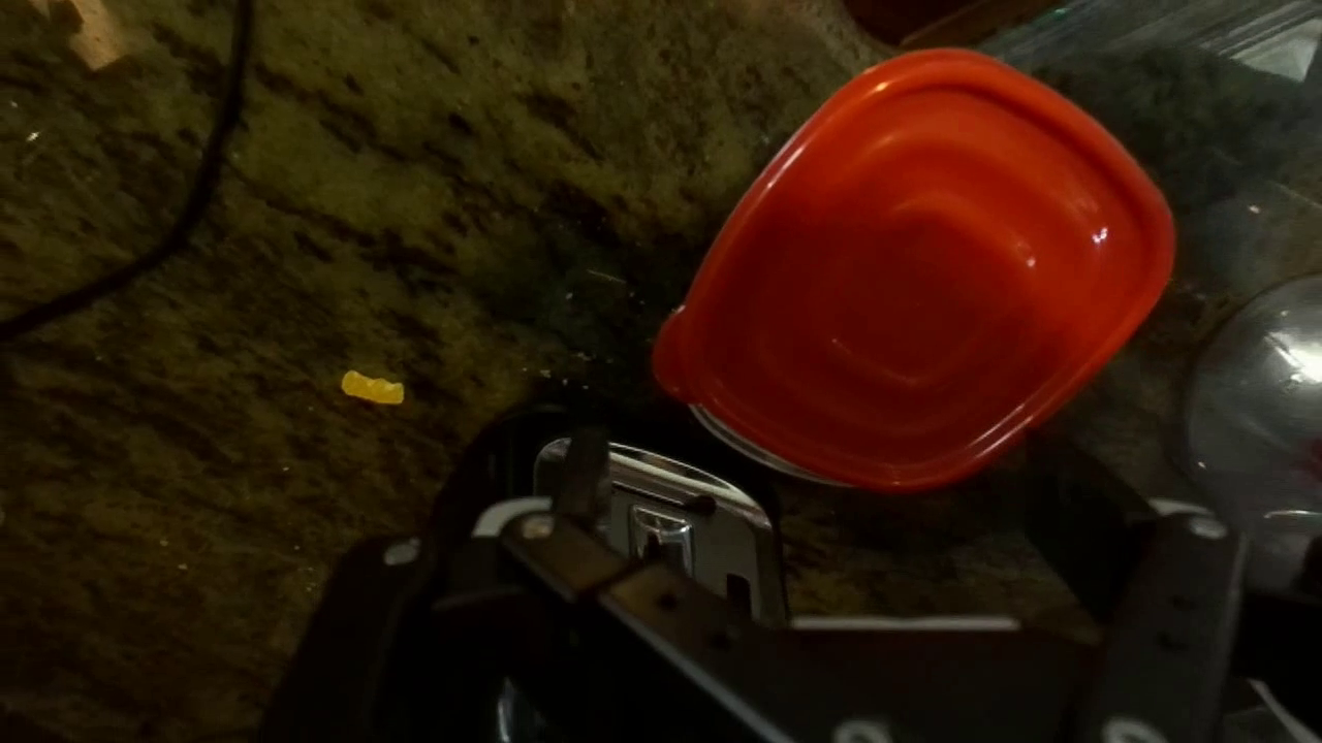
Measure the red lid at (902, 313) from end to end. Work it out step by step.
Physical span ≈ 15.6 cm
Endpoints: (792, 462), (1062, 97)
Apparent span = √((1062 - 792)² + (462 - 97)²) = 454 px
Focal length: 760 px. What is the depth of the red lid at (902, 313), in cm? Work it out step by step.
Depth = focal length · physical span / apparent span = 760 · 15.6 / 454 = 26.1 cm
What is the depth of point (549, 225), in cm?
34.2
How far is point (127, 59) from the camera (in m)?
0.29
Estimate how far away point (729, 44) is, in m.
0.30
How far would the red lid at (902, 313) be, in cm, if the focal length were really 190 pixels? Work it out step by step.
Depth = focal length · physical span / apparent span = 190 · 15.6 / 454 = 6.5 cm
